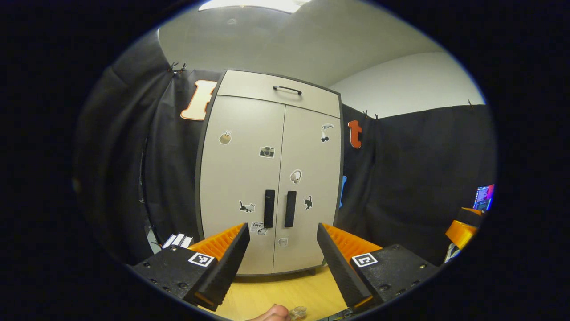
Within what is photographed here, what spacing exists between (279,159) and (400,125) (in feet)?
4.173

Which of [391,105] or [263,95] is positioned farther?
[391,105]

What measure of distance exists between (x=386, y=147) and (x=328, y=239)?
1.290m

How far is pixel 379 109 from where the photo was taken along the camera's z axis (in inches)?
55.71

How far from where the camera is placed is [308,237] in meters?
0.468

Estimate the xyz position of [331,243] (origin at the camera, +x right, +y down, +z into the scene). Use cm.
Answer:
(4.0, 7.8, 9.8)

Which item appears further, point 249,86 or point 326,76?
point 326,76

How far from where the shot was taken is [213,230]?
1.188 feet

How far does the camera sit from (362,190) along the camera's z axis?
42.64 inches

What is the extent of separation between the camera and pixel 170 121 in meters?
0.565

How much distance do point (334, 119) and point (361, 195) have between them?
90.0 centimetres

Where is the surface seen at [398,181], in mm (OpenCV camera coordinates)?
(921, 172, 878)

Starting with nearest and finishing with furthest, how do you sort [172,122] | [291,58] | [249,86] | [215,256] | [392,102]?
1. [215,256]
2. [249,86]
3. [172,122]
4. [392,102]
5. [291,58]

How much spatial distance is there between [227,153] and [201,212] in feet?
0.736

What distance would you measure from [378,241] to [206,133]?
1.405 meters

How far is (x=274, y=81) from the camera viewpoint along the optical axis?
0.457 metres

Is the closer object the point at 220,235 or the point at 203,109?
the point at 220,235

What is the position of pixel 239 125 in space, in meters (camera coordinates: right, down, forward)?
(-0.138, -0.127, 0.408)

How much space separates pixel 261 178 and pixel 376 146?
1.183 meters

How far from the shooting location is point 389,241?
0.791 meters

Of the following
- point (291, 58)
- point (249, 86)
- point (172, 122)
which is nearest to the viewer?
point (249, 86)

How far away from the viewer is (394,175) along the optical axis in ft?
3.016

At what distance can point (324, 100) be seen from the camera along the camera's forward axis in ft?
1.707
